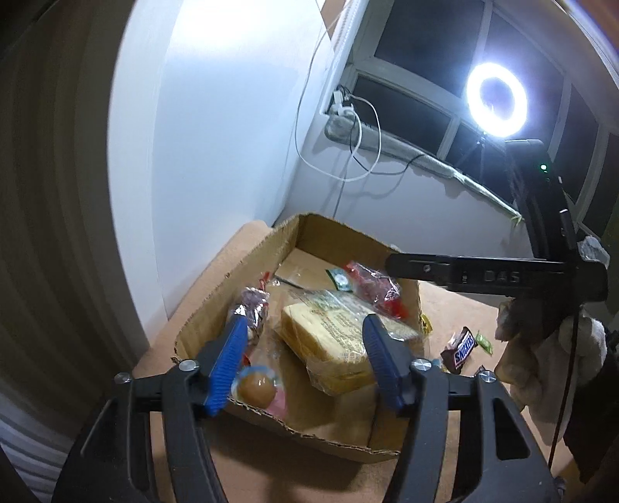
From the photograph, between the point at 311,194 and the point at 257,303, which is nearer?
the point at 257,303

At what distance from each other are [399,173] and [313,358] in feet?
2.213

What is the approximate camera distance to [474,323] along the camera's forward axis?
0.328m

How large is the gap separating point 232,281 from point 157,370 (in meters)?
0.104

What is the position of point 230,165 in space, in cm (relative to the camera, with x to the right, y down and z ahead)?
(-8.3, -10.2, 24.4)

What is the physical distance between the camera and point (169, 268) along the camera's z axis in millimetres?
189

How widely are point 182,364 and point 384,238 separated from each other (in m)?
0.785

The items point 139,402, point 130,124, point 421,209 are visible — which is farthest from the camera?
point 421,209

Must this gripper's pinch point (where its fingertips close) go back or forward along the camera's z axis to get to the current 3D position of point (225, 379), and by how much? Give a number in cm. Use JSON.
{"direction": "back", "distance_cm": 5.4}

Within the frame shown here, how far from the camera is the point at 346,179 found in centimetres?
70.9

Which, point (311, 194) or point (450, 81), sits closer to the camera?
point (311, 194)

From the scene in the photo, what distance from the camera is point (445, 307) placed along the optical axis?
13.45 inches

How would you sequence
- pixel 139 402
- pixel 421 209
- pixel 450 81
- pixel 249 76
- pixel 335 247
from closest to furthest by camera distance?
pixel 139 402 → pixel 249 76 → pixel 335 247 → pixel 421 209 → pixel 450 81

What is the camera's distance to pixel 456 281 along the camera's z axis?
11.2cm

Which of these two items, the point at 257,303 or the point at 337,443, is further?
the point at 257,303

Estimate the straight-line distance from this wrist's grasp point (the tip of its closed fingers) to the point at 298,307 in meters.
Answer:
0.062

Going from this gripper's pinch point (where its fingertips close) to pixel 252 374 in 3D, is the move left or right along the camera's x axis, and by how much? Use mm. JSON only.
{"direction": "left", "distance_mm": 41}

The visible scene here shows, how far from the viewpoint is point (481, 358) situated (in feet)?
0.864

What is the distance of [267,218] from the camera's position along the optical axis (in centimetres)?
55.6

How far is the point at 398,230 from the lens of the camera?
758 mm

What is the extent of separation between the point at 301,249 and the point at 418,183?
52.9 cm

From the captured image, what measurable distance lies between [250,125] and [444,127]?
1.445 metres

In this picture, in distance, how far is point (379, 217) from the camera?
0.749 metres

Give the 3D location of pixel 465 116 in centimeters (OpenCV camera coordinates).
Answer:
(100.0, -86.9, 103.6)

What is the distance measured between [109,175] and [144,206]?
0.041 metres

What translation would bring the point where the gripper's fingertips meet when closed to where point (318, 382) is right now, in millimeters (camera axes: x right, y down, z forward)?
(9, 45, 5)

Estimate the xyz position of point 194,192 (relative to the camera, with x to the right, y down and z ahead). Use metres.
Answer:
(-0.099, -0.057, 0.193)
